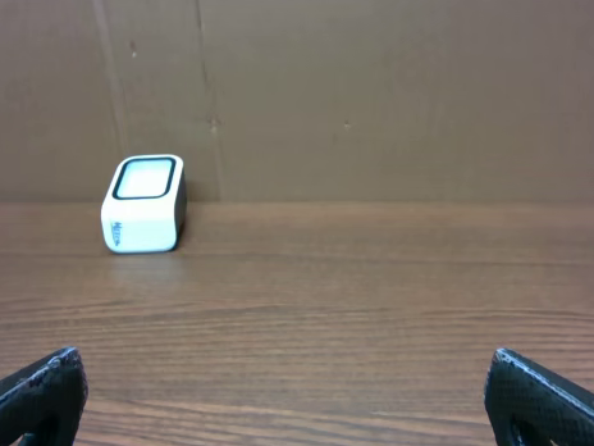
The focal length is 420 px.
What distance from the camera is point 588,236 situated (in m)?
0.51

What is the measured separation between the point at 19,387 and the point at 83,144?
639 mm

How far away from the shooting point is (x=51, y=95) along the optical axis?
59.7 centimetres

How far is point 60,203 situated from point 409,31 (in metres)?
0.58

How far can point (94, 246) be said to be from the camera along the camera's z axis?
0.53 metres

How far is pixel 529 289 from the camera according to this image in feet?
1.38

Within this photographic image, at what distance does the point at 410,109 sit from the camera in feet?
1.85

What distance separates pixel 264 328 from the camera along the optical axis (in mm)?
379

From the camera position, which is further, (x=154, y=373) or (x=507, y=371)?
(x=154, y=373)

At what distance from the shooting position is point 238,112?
58.6 centimetres

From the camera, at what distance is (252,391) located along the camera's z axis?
12.41 inches

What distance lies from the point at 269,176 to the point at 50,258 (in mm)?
312

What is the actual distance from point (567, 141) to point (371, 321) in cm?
40.1

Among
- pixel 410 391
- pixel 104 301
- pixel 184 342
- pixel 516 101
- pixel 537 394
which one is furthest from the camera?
pixel 516 101

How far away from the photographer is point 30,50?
0.57 m

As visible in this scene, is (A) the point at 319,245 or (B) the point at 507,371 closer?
(B) the point at 507,371

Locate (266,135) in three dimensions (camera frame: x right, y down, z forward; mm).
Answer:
(-44, -126, 596)

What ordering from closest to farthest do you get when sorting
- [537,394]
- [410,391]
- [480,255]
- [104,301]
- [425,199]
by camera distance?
[537,394]
[410,391]
[104,301]
[480,255]
[425,199]

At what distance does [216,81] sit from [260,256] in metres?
0.26

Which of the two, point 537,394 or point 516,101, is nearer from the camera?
point 537,394

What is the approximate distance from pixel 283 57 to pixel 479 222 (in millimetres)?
339

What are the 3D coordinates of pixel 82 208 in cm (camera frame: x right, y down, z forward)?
(-33.9, -2.3, 64.2)

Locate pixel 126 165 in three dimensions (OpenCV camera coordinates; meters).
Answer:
(-0.227, -0.076, 0.543)
